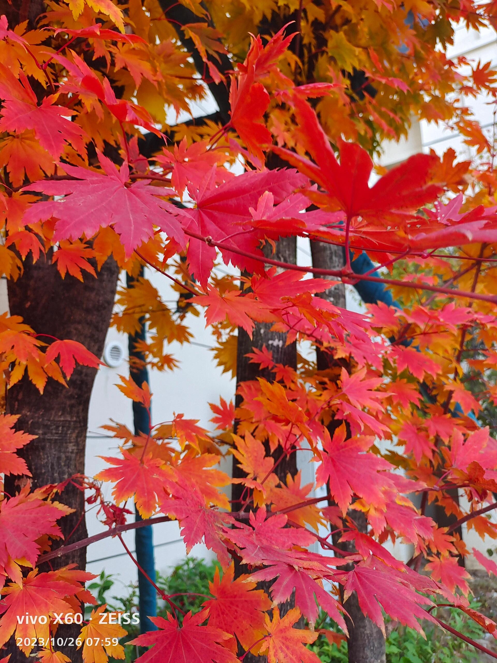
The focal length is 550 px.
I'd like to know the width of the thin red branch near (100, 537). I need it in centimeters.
0.5 centimeters.
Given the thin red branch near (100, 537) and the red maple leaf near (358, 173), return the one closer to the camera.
The red maple leaf.
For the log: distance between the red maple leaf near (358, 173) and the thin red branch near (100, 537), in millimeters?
365 millimeters.
